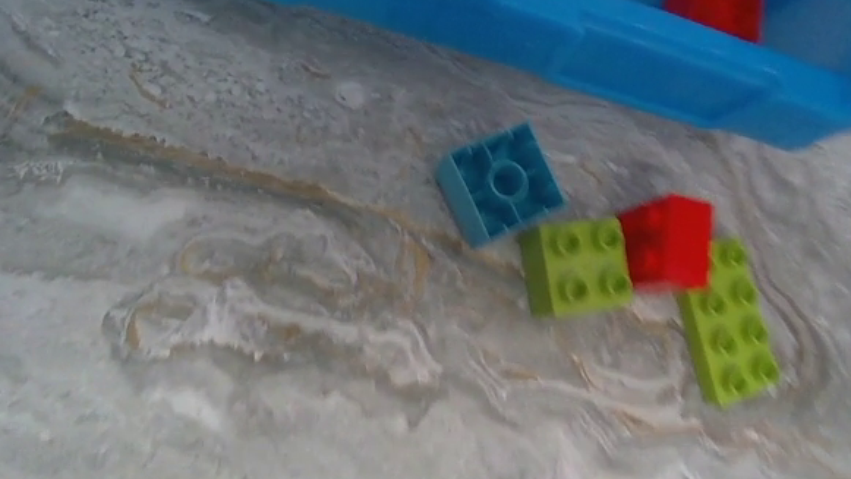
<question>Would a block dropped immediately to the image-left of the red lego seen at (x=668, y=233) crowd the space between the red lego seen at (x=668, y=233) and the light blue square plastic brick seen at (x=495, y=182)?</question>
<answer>Yes.</answer>
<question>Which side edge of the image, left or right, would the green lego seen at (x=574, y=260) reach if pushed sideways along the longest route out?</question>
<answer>Left.</answer>
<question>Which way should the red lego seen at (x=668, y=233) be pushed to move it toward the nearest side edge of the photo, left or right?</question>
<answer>Right.</answer>
